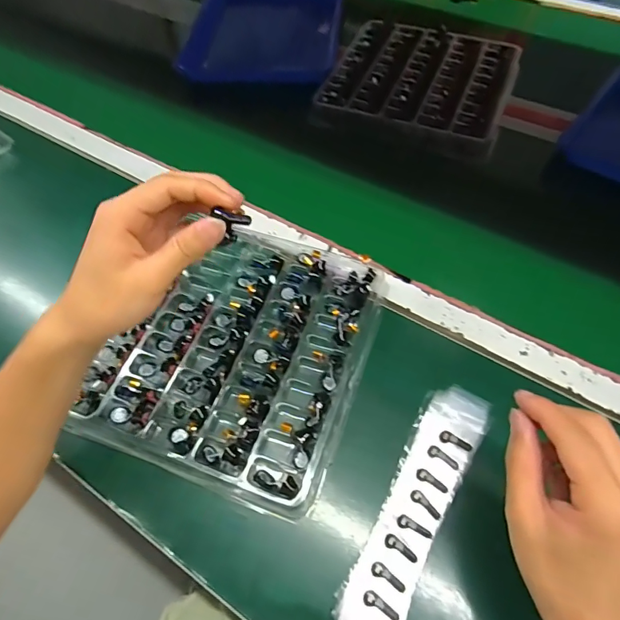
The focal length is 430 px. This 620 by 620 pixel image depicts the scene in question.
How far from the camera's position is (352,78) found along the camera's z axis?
0.64 m

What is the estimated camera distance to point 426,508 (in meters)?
0.34

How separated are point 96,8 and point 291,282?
46.35 inches

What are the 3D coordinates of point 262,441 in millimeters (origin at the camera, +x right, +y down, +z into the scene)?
(-40, 111, 362)

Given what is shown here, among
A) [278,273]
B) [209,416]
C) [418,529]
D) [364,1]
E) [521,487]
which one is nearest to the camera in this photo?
[521,487]

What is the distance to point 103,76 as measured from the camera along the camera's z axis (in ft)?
4.07

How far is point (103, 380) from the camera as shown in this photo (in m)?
0.40

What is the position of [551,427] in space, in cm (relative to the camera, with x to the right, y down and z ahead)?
(14.2, 6.9, 25.3)

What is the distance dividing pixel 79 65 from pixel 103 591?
134.2 centimetres

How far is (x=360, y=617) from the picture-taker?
0.31 meters

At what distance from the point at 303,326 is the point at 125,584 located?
0.43 m

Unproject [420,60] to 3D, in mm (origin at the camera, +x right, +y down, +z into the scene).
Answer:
(169, -380, 656)

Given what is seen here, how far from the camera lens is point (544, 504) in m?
0.25

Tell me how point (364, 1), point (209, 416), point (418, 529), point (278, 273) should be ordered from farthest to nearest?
point (364, 1) → point (278, 273) → point (209, 416) → point (418, 529)

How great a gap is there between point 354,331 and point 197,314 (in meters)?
0.16

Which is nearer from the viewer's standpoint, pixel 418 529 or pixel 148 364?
pixel 418 529

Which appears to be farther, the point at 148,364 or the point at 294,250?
the point at 294,250

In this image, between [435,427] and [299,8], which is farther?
[299,8]

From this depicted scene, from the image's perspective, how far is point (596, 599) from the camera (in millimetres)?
226

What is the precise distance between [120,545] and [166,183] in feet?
1.67

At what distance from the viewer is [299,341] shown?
0.41 m

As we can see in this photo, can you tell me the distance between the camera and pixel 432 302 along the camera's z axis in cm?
45.7

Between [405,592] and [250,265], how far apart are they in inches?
12.71
